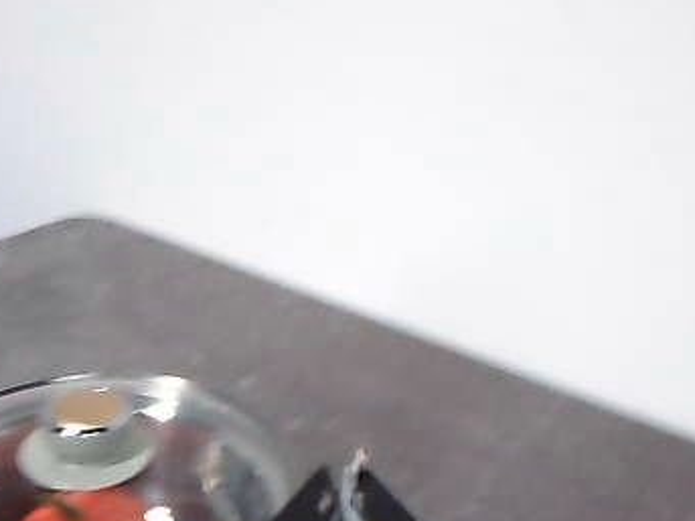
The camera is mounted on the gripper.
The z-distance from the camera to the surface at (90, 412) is 19.2 inches.
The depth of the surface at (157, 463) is 23.6 inches.
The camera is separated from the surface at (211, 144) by 42.3 inches.
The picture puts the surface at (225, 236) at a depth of 43.6 inches.
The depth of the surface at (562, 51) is 32.2 inches.
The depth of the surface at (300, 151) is 39.7 inches.
